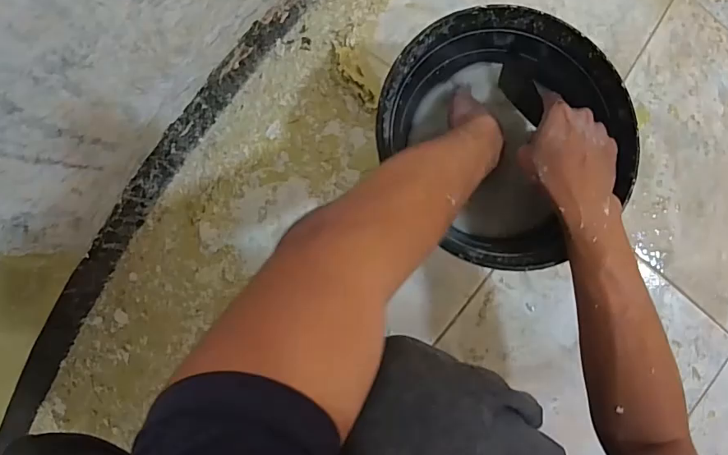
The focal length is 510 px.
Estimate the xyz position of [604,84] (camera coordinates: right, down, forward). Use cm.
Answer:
(22.6, -13.3, 42.3)

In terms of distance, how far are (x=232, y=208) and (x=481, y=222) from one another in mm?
348

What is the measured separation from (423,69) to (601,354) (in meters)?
0.308

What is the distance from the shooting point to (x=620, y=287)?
0.363 m

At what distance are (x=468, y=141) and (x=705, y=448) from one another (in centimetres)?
64.3

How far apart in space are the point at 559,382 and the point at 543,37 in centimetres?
45.3

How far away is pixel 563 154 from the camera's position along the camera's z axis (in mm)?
388

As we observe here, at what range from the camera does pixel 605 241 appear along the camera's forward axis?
0.367m

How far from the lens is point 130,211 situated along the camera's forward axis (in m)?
0.648

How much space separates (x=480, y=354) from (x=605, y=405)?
27.8 centimetres

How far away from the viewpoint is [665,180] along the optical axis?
2.008ft

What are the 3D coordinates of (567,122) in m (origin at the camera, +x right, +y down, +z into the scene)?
(0.172, -0.087, 0.396)

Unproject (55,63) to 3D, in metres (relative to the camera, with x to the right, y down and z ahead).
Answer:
(-0.267, -0.134, 0.356)

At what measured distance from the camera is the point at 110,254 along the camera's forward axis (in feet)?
2.190

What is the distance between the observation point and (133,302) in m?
0.706

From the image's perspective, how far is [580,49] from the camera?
16.43 inches

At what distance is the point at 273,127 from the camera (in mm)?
674

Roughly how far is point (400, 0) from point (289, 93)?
0.204m
